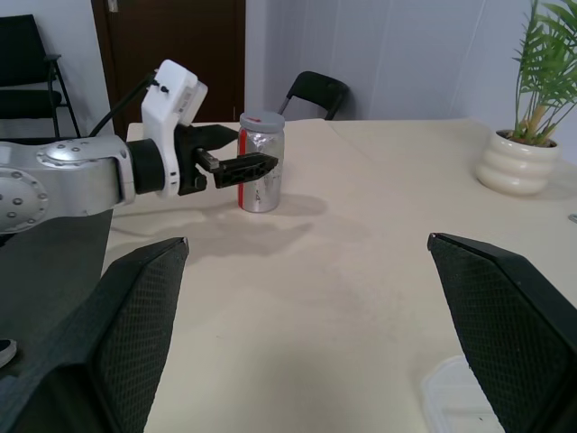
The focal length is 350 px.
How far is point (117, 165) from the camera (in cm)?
28.3
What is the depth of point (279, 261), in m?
0.366
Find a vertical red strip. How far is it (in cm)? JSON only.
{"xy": [243, 133], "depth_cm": 38.6}
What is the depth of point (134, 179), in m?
0.299
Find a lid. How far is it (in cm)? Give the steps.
Location: (267, 122)
Edges: (240, 122), (284, 122)
Size in the image = 284 − 240 = 44 px
Real size ≈ 4.8 cm
Depth = focal length × real size / size in the image = 350 × 4.8 / 44 = 38.2 cm
